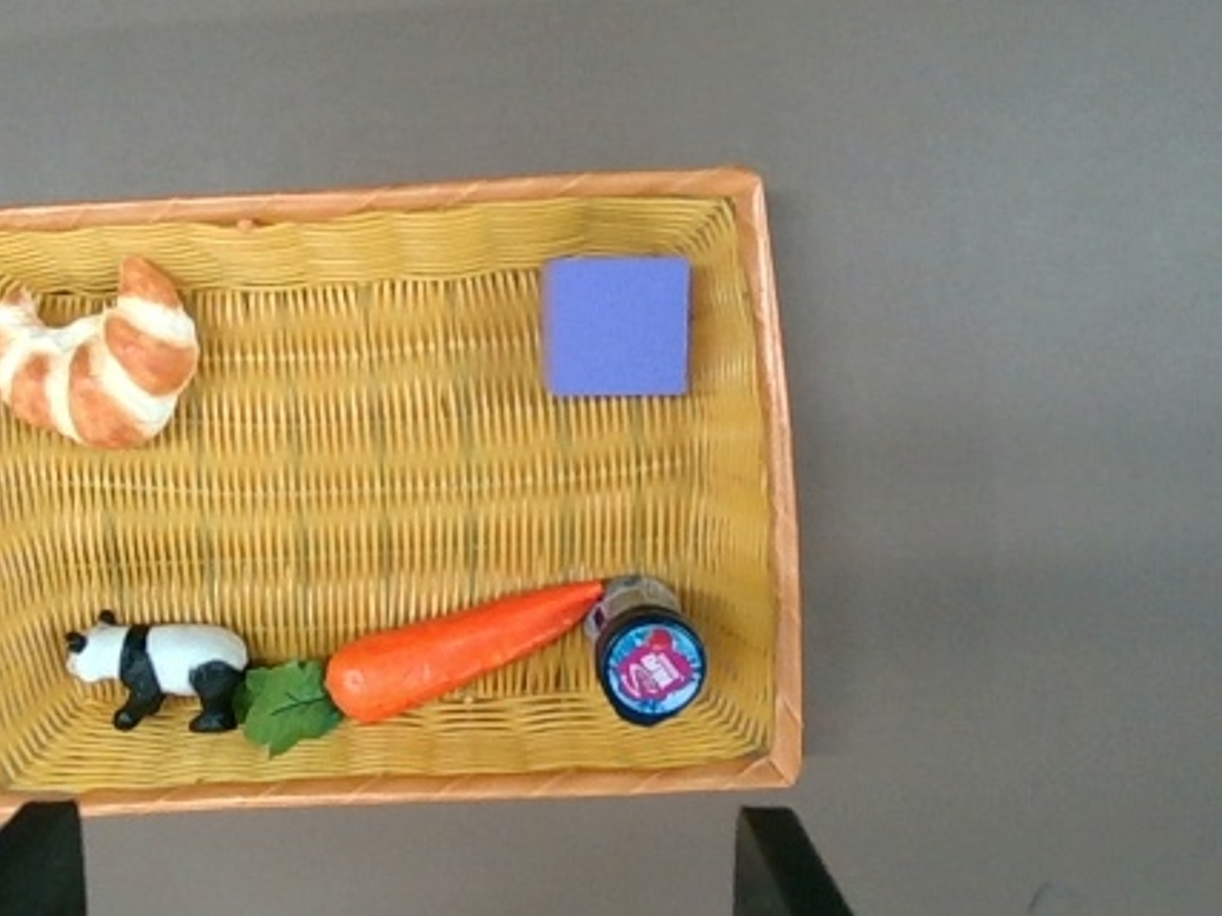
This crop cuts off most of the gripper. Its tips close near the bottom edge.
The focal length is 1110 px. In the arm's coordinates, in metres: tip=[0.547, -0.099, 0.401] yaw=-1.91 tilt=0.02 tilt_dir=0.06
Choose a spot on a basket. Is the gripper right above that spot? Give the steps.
Basket: pixel (370, 468)
Going straight down, the gripper lands at: (467, 525)
Error right in the image ~ -0.049 m
Error up in the image ~ 0.030 m
Image right, in the arm's axes = (cos(yaw), sin(yaw)) = (cos(-1.91), sin(-1.91)) = (-0.333, -0.943)
Image up, in the arm's axes = (-sin(yaw), cos(yaw)) = (0.943, -0.333)
Move = error right * image right + error up * image up = -0.049 * (-0.333, -0.943) + 0.030 * (0.943, -0.333) = (0.045, 0.036) m
Goal = tip + move = (0.547, -0.099) + (0.045, 0.036) = (0.592, -0.063) m
Distance to move = sqrt(0.045**2 + 0.036**2) = 0.058 m
Lined up (within 0.02 m)? 0.058 >= 0.02, so no
